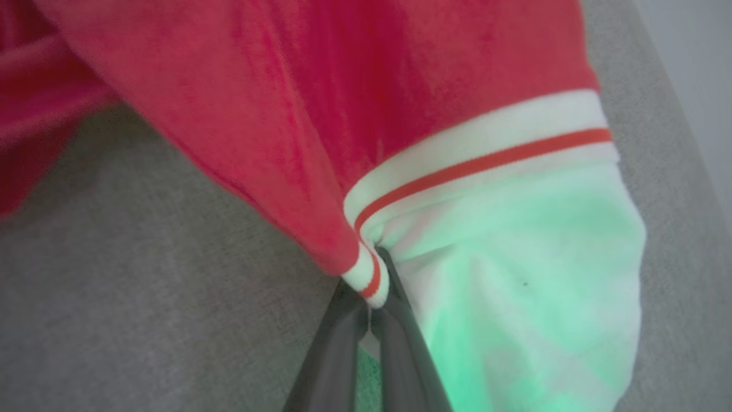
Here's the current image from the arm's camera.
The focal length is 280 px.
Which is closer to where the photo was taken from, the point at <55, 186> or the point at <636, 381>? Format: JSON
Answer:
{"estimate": "point at <55, 186>"}
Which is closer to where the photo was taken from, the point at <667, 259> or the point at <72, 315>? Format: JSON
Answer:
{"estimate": "point at <72, 315>"}
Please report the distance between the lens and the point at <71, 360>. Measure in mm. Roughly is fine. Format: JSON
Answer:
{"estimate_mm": 69}
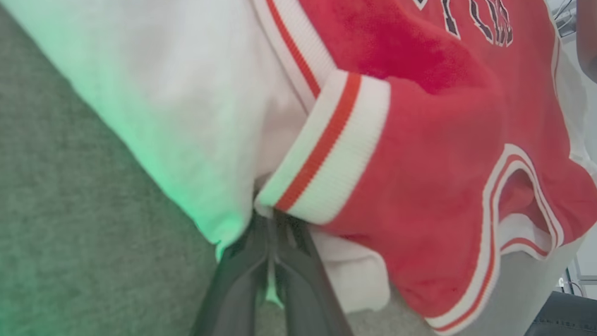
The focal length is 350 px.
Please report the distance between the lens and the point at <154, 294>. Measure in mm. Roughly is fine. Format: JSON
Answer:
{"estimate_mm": 67}
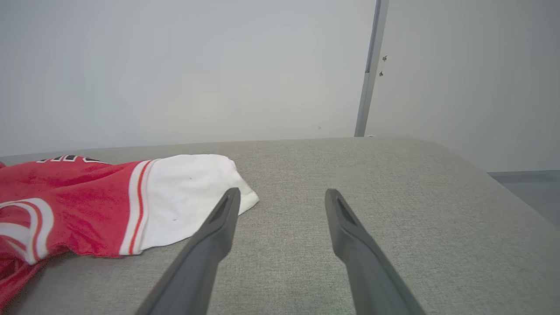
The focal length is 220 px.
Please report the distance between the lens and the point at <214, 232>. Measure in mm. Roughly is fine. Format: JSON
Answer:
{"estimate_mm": 80}
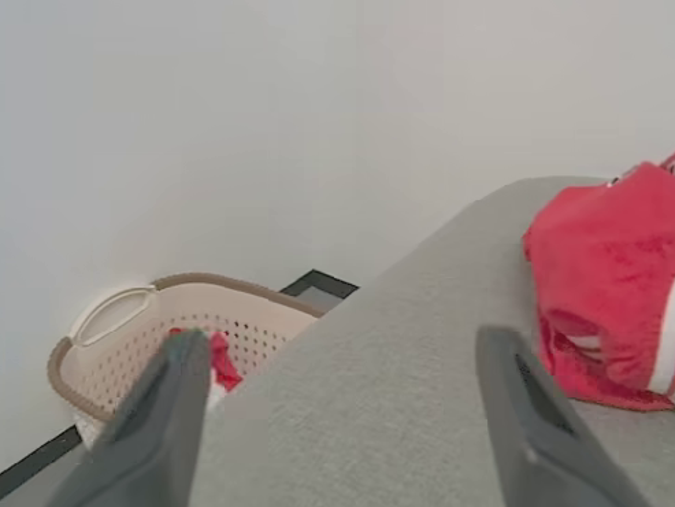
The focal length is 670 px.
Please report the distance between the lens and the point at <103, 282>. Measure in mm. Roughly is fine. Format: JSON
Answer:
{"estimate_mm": 702}
